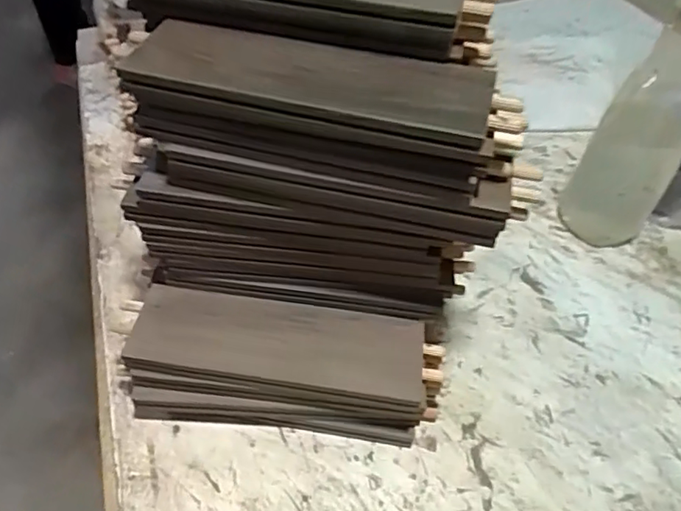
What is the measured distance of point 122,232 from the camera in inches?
21.76

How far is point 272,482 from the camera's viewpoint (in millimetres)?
392

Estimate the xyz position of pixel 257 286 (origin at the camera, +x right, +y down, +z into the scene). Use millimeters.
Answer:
(-62, 23, 421)

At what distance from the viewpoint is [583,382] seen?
0.46 m

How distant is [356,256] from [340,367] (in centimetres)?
7.5

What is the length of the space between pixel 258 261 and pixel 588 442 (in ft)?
0.89

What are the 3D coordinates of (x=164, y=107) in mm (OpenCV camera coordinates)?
(-101, -85, 324)

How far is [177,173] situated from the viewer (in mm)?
360

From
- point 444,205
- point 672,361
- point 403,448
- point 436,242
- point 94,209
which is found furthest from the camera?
point 94,209

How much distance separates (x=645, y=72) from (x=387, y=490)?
14.53 inches

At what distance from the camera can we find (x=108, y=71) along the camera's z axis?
0.78 m

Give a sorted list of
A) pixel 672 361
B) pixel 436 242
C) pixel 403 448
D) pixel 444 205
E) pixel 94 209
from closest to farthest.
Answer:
pixel 444 205 < pixel 436 242 < pixel 403 448 < pixel 672 361 < pixel 94 209

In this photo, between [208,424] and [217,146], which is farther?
[208,424]

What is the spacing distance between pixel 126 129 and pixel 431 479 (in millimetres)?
538

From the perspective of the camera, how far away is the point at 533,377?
1.518ft

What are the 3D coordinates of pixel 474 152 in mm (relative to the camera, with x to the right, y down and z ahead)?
(65, -50, 289)

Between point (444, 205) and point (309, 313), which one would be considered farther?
point (309, 313)

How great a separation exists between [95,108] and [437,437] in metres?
0.59

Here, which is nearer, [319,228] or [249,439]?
[319,228]

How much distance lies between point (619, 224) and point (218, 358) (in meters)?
0.38

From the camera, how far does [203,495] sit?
15.03 inches

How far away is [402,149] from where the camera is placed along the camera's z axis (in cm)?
30.3

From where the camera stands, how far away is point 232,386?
392 mm
